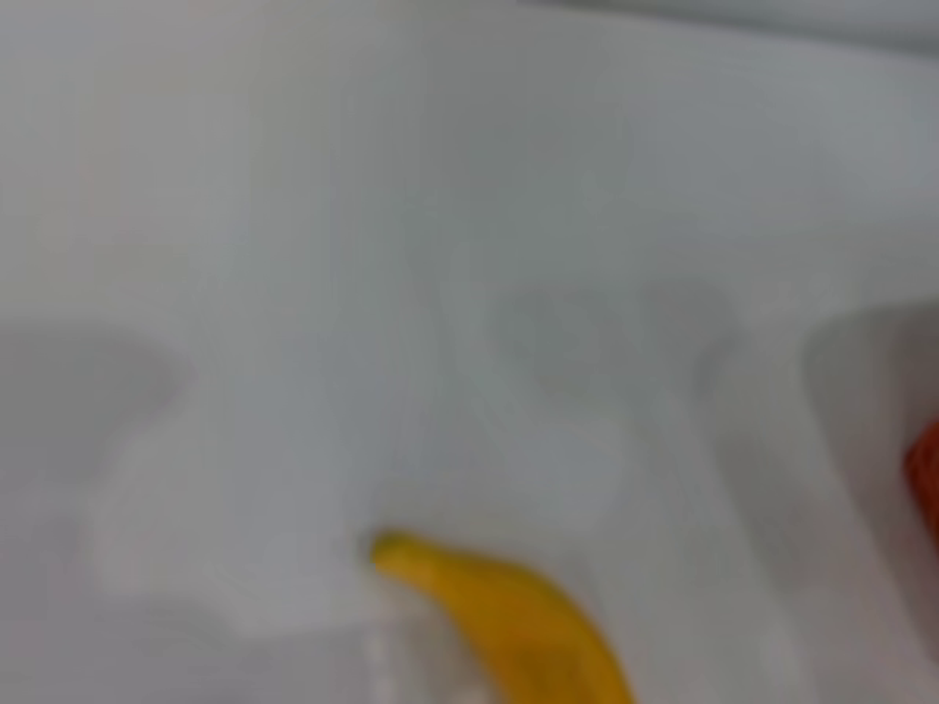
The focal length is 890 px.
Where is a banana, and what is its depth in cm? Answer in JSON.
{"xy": [546, 656], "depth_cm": 29.1}
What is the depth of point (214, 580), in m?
0.266
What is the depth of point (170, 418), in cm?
27.9
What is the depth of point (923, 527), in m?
0.382
